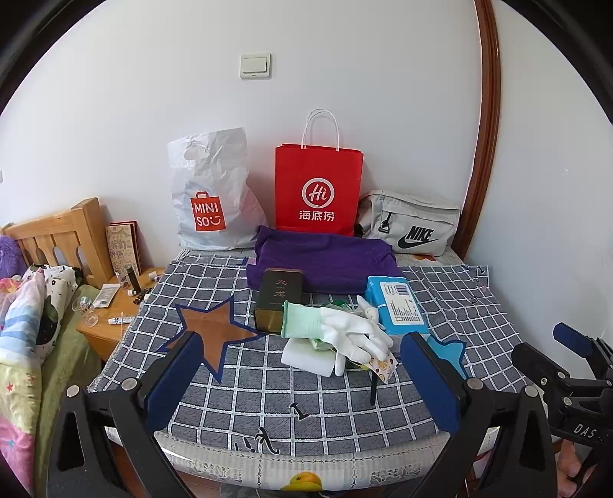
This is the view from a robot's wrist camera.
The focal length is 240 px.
| the red hi bag near (318, 190) camera range | 60.1 cm |
| the white sponge near (307, 354) camera range | 34.2 cm |
| the miniso bag near (211, 199) camera range | 51.1 cm |
| the point at (167, 140) camera range | 59.0 cm |
| the point at (416, 345) camera range | 9.4 cm |
| the point at (256, 382) camera range | 32.5 cm |
| direct distance the miniso bag near (211, 199)–the white sponge near (307, 354) | 40.3 cm |
